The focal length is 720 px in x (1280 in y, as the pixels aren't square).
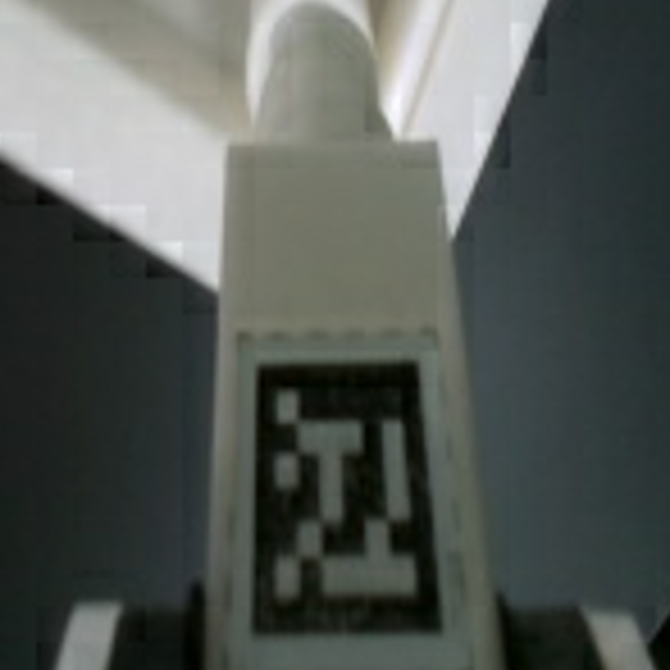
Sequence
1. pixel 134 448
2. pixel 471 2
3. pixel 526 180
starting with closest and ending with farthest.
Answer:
1. pixel 471 2
2. pixel 526 180
3. pixel 134 448

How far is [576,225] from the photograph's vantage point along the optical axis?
0.765 ft

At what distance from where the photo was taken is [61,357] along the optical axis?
0.24 meters

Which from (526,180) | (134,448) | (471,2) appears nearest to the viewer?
(471,2)

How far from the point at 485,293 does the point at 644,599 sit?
0.11 meters

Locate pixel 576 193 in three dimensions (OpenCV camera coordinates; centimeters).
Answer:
(7.5, -2.5, 22.9)

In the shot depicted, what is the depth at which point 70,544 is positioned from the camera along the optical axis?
0.27 metres

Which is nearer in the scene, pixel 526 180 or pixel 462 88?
pixel 462 88

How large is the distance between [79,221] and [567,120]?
15.1cm

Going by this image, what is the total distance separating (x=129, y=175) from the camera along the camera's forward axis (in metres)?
0.18

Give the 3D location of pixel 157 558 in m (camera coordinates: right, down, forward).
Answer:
(-0.068, 0.048, 0.274)

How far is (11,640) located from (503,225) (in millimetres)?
210

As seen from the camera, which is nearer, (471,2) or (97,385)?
(471,2)

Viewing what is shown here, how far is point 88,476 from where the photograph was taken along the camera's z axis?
0.26 m

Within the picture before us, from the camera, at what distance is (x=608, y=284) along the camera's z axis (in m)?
0.24

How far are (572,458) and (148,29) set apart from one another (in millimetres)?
171

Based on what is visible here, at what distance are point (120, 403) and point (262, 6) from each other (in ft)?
0.35

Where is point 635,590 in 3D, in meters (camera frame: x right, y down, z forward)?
(0.117, 0.056, 0.292)

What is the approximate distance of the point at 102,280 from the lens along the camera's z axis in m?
0.23

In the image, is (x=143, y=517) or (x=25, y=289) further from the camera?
(x=143, y=517)

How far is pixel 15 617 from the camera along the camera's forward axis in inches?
11.08

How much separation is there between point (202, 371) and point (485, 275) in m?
0.10

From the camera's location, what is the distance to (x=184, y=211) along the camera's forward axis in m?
0.19
